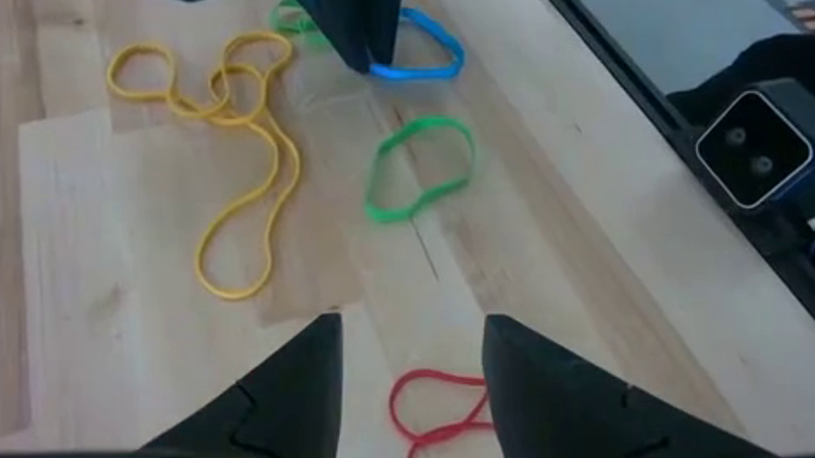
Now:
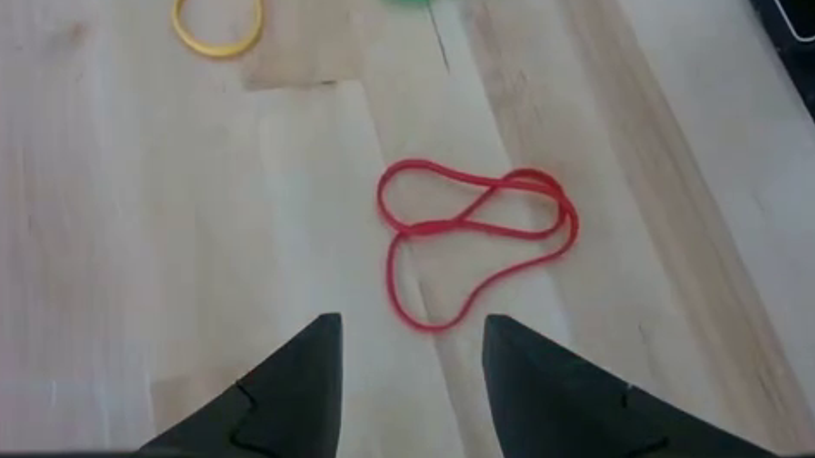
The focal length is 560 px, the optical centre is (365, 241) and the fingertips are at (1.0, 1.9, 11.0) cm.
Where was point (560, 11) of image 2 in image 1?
[528, 210]
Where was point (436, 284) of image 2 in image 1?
out of view
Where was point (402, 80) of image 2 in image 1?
[398, 295]
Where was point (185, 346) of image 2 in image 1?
out of view
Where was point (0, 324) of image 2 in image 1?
out of view
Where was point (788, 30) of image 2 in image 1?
[730, 198]
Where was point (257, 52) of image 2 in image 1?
[270, 289]
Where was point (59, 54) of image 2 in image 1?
[101, 316]
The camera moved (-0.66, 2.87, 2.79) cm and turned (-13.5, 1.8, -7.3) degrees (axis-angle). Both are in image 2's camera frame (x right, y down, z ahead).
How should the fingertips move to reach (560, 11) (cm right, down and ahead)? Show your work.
Match in image 1: (528, 210)
Lens distortion: small
With the camera's turn undone = (528, 210) rotated by (13.5, -1.8, 7.3) degrees = (526, 96)
Disparity in y = 96 - 11 = 85 px
Pixels from centre = 96 - 241 = -145 px
Depth = (focal length * move down - pixels from centre * move ahead) / disparity = (560 * 2.87 - (-145) * 2.79) / 85 = (1607.2 - (-404.55)) / 85 = 2011.75 / 85 = 23.7 cm
Right of the camera: about 8.4 cm
Down from the camera: about -9.9 cm
Offset = (right, down, depth) - fingertips = (8.4, -9.9, 23.7) - (1.0, 1.9, 11.0) = (7.4, -11.8, 12.7) cm
Is that point where the fingertips would close? no
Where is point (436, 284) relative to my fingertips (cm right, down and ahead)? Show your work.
Match in image 1: out of view, so can't triangulate
Depth by eye: about 18.6 cm
Right of the camera = (x - centre x) * depth / focal length = (436 - 365) * 18.6 / 560 = 2.4 cm
Down from the camera = (y - centre y) * depth / focal length = (284 - 241) * 18.6 / 560 = 1.4 cm
Offset = (right, down, depth) - fingertips = (2.4, 1.4, 18.6) - (1.0, 1.9, 11.0) = (1.4, -0.5, 7.6) cm
Is that point where the fingertips would close? no
